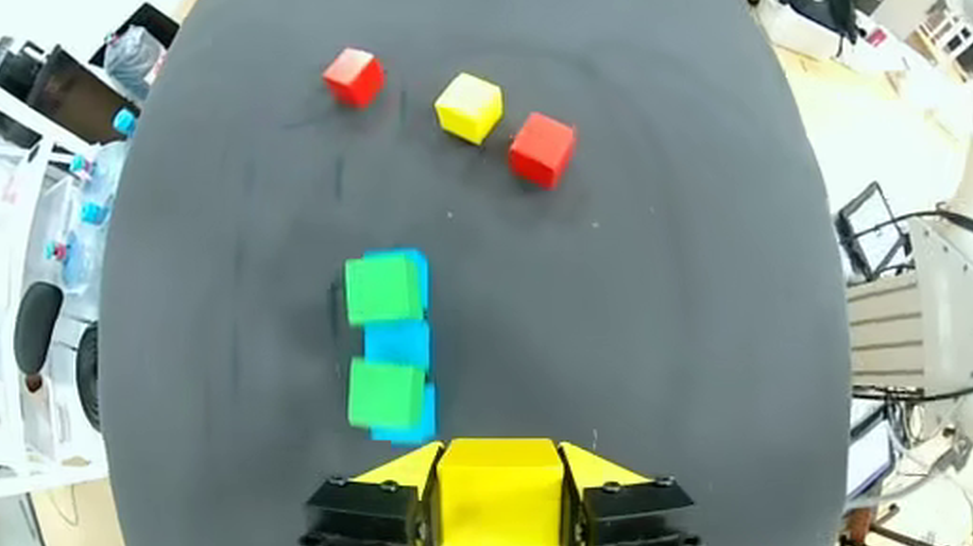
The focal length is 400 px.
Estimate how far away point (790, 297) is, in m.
0.231
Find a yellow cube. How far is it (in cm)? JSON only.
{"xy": [495, 486], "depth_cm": 8.8}
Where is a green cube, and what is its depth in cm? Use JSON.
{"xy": [382, 392], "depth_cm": 17.3}
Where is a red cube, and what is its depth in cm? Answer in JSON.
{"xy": [543, 148], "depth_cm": 21.9}
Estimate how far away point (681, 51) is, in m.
0.264
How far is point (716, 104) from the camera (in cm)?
25.5
